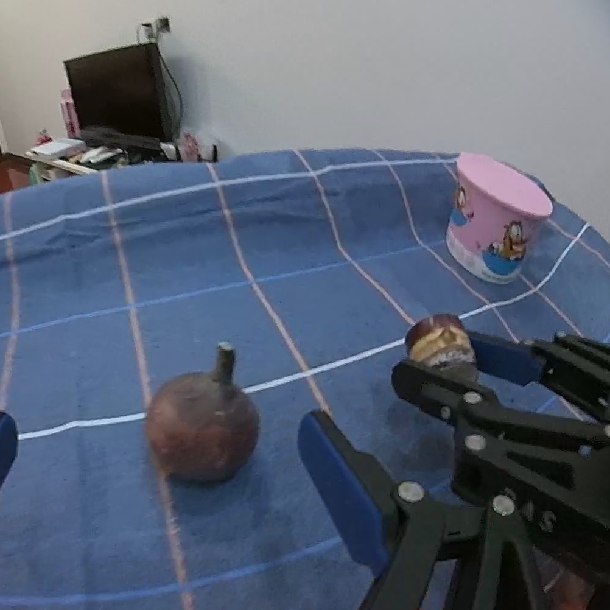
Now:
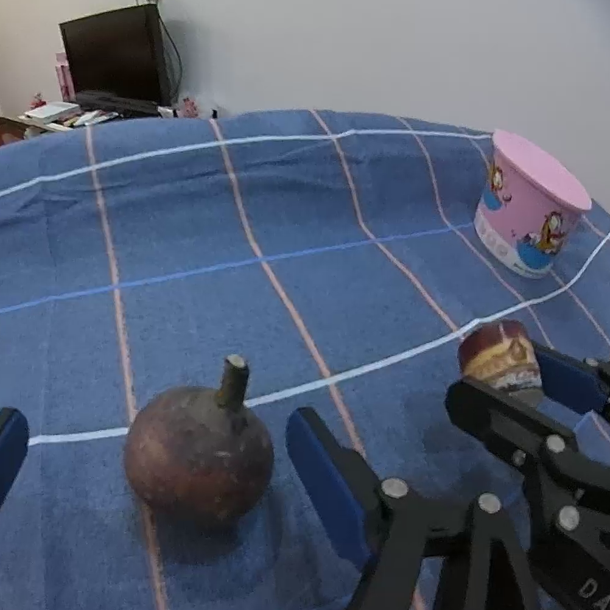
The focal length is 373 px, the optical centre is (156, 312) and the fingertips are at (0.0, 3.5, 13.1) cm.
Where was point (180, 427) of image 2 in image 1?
[184, 396]
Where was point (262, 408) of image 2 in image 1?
[252, 395]
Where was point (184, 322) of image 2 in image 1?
[188, 333]
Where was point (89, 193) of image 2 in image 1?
[107, 229]
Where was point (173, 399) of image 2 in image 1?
[179, 381]
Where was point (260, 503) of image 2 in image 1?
[253, 458]
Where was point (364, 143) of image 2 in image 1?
[341, 177]
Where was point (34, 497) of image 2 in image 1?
[71, 468]
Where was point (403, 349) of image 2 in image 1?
[372, 346]
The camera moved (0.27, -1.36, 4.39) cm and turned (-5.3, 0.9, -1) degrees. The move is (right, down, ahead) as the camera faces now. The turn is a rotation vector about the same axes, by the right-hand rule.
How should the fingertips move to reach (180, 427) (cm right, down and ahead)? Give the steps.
Same point in image 1: (184, 396)
Lens distortion: small
Corrected for the turn = (184, 396) rotated by (5.3, -0.9, 1) degrees = (177, 361)
Disparity in y = 361 - 427 = -66 px
Pixels from centre = 361 - 312 = 49 px
Depth = (focal length * move down - pixels from centre * move ahead) / disparity = (373 * (-1.36) - 49 * 4.39) / (-66) = (-507.28 - 215.11) / (-66) = -722.39 / (-66) = 10.9 cm
Right of the camera = (x - centre x) * depth / focal length = (180 - 156) * 10.9 / 373 = 0.7 cm
Down from the camera = (y - centre y) * depth / focal length = (427 - 312) * 10.9 / 373 = 3.4 cm
From the fingertips = (right, down, depth) - fingertips = (0.7, 3.4, 10.9) - (0.0, 3.5, 13.1) = (0.7, -0.1, -2.2) cm
Between the fingers? yes
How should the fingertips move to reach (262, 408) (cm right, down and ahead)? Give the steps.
Same point in image 1: (252, 395)
Lens distortion: small
Corrected for the turn = (252, 395) rotated by (5.3, -0.9, 1) degrees = (243, 361)
Disparity in y = 361 - 408 = -47 px
Pixels from centre = 361 - 312 = 49 px
Depth = (focal length * move down - pixels from centre * move ahead) / disparity = (373 * (-1.36) - 49 * 4.39) / (-47) = (-507.28 - 215.11) / (-47) = -722.39 / (-47) = 15.4 cm
Right of the camera ≈ 4.6 cm
Down from the camera ≈ 4.2 cm
From the fingertips = (right, down, depth) - fingertips = (4.6, 4.2, 15.4) - (0.0, 3.5, 13.1) = (4.6, 0.7, 2.3) cm
Between the fingers? no
